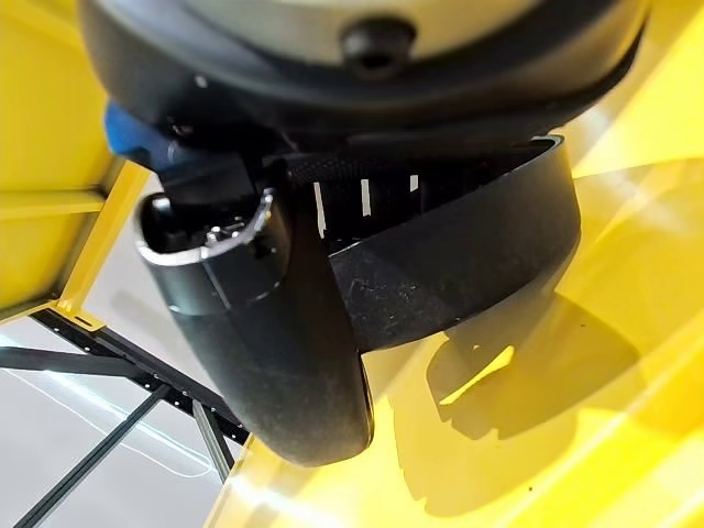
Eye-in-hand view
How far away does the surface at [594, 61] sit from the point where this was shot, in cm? About 4.7 cm.
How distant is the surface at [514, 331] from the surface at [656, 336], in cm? About 4.6 cm.
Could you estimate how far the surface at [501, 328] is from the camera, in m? About 0.133 m.
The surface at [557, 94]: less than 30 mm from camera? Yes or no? No.
